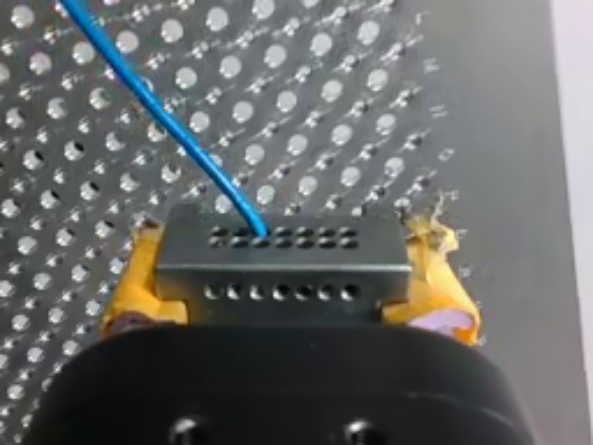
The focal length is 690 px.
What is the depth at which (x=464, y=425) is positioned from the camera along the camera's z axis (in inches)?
2.91

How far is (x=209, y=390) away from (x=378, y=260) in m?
0.046

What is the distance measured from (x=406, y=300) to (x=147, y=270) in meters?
0.046

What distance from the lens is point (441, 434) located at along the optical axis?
0.238 ft

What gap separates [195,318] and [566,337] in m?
0.270

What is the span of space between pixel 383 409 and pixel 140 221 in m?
0.266

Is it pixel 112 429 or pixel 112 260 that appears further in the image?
pixel 112 260

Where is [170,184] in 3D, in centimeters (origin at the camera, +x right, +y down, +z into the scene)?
(-5.8, -1.8, 31.8)

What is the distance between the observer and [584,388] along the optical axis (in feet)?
1.165

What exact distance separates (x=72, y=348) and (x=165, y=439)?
0.307m

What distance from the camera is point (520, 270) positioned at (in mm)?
329

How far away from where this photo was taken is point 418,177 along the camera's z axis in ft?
1.023

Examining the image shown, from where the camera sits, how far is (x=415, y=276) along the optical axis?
0.122 metres

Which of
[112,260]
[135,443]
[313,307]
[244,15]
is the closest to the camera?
[135,443]

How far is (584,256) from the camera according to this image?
13.18 inches

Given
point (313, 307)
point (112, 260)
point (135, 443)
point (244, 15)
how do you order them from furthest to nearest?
1. point (112, 260)
2. point (244, 15)
3. point (313, 307)
4. point (135, 443)

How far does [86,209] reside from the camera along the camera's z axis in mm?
325

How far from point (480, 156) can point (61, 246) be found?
20.1cm

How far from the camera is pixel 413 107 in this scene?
0.298 metres

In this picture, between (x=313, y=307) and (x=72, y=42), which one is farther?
(x=72, y=42)

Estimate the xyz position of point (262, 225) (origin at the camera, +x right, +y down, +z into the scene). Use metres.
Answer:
(-0.006, 0.001, 0.124)

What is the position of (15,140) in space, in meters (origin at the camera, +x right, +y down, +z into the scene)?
(-0.128, -0.037, 0.313)
